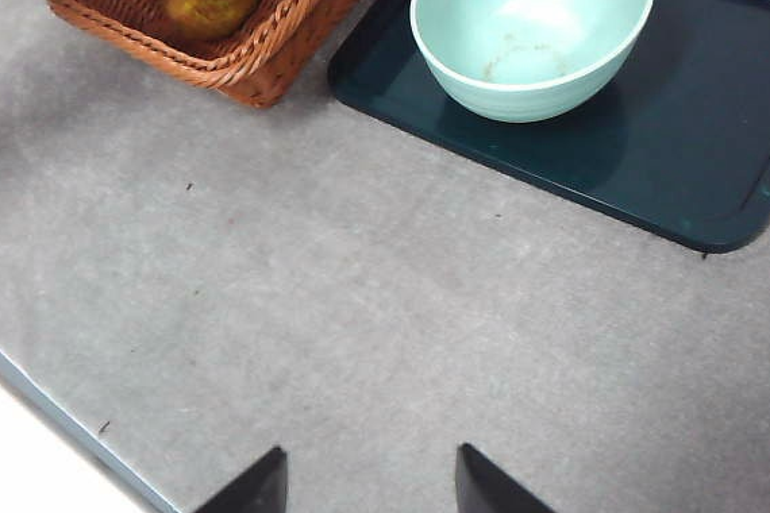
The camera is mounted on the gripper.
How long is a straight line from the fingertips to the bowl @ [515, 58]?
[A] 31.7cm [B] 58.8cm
[A] 31.7cm
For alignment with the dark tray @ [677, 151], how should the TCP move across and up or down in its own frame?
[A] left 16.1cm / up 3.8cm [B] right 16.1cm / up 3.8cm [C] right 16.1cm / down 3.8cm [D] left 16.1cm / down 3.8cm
[B] right 16.1cm / up 3.8cm
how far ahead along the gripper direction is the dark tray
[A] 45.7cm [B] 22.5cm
[B] 22.5cm
